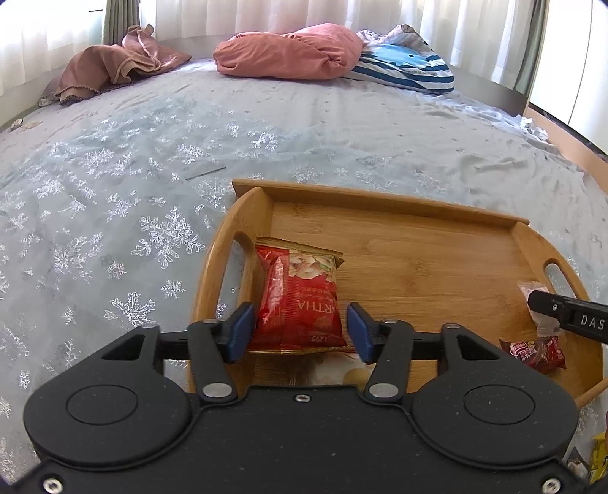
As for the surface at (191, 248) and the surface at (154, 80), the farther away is the surface at (154, 80).
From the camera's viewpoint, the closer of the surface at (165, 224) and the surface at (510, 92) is the surface at (165, 224).
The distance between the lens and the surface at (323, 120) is 20.3 in.
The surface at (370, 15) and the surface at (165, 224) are 57.9 in apart.
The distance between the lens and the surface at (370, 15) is 42.1 in.
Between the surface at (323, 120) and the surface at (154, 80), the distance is 28.8 in.
